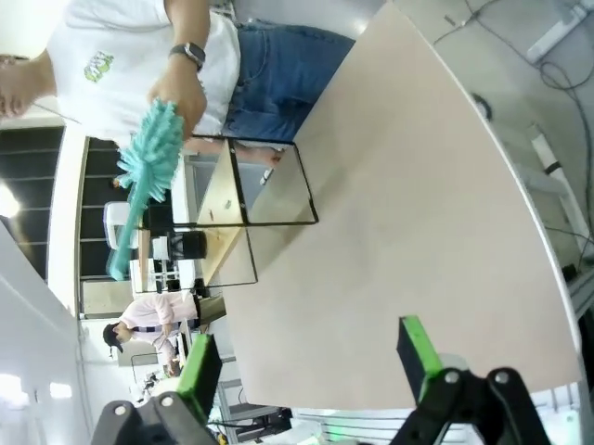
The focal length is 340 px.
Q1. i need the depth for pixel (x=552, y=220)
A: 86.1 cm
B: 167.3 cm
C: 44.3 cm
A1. A

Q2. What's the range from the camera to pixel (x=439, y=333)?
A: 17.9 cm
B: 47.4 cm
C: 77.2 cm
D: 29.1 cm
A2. B

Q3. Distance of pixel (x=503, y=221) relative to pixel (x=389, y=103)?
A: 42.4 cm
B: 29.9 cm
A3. B

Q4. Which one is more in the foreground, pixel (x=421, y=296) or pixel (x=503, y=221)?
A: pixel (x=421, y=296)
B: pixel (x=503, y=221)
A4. B

